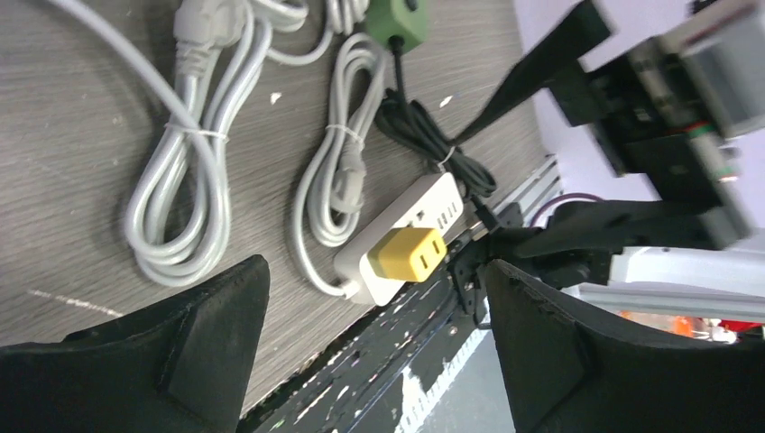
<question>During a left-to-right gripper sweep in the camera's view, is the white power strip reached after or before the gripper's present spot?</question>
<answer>after</answer>
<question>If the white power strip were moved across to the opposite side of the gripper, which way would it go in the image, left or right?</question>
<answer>left</answer>
